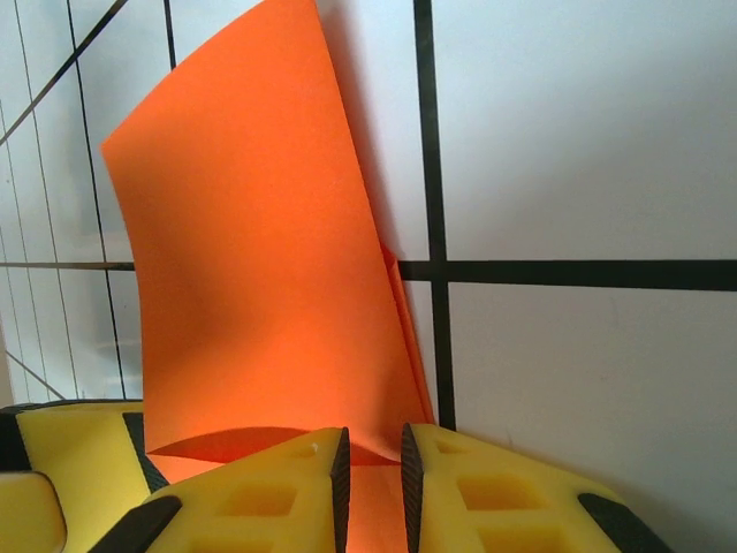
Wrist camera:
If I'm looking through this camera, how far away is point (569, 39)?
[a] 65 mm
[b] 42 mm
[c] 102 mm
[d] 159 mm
[a] 65 mm
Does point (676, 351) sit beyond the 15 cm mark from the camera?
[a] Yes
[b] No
[b] No
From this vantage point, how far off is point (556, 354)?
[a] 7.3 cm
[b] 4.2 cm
[a] 7.3 cm
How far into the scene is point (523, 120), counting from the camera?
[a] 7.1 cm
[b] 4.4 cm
[a] 7.1 cm
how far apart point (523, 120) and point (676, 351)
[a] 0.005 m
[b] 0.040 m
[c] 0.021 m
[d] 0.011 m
[b] 0.040 m
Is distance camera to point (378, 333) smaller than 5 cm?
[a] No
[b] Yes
[a] No
